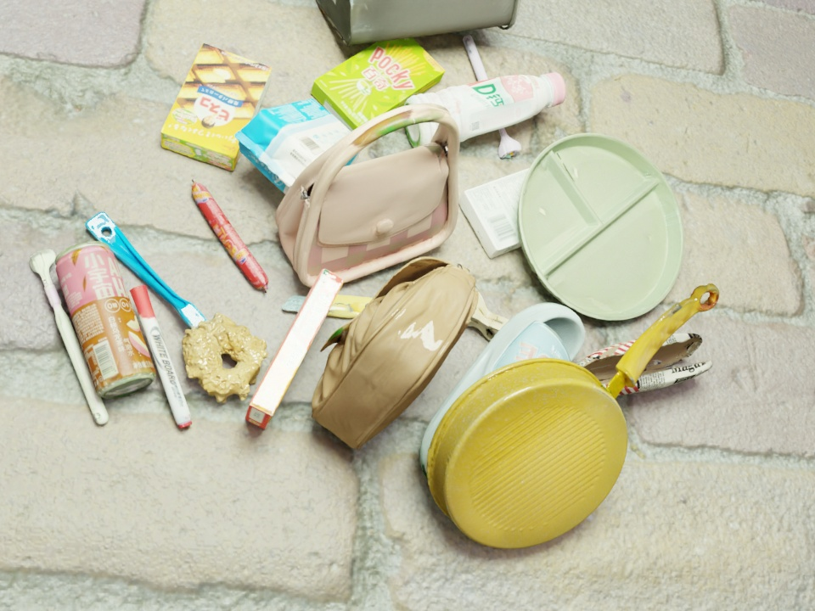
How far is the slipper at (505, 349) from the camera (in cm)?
79.7
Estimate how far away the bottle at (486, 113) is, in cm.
94.7
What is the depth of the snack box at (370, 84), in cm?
96.8
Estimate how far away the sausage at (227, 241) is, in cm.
84.6
